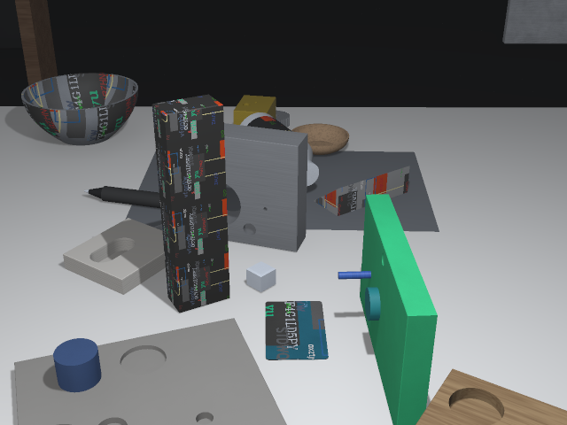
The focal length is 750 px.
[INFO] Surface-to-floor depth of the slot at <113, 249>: 1.5 centimeters
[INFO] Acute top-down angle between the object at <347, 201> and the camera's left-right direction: 35°
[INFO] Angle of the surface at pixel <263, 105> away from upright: 89°
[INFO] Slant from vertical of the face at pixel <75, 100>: 34°
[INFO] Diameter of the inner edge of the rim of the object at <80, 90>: 15.2 centimeters
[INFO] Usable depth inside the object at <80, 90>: 5.9 centimeters
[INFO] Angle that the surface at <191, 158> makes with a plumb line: 0°
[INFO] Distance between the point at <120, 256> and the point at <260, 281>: 14.7 centimeters
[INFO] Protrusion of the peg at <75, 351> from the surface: 2.7 centimeters
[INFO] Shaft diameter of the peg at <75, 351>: 3.4 centimeters
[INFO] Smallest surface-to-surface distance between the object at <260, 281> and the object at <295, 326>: 1.6 centimeters
